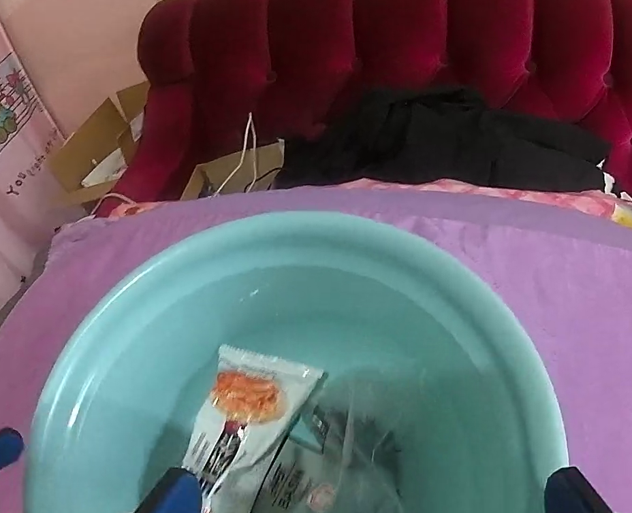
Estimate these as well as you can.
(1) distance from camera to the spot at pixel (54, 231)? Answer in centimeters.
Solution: The camera is separated from the spot at pixel (54, 231) by 124.8 centimetres.
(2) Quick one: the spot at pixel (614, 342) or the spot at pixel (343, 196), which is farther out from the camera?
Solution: Of the spot at pixel (343, 196) and the spot at pixel (614, 342), the one sitting further away is the spot at pixel (343, 196).
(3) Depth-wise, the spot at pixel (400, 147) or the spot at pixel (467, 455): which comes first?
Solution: Between the spot at pixel (400, 147) and the spot at pixel (467, 455), the lens is nearest to the spot at pixel (467, 455).
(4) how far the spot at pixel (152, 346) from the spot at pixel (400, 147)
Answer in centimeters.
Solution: The spot at pixel (152, 346) and the spot at pixel (400, 147) are 53.9 centimetres apart.
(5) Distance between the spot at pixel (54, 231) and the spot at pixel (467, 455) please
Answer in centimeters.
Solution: The 3D distance between the spot at pixel (54, 231) and the spot at pixel (467, 455) comes to 146.6 centimetres.
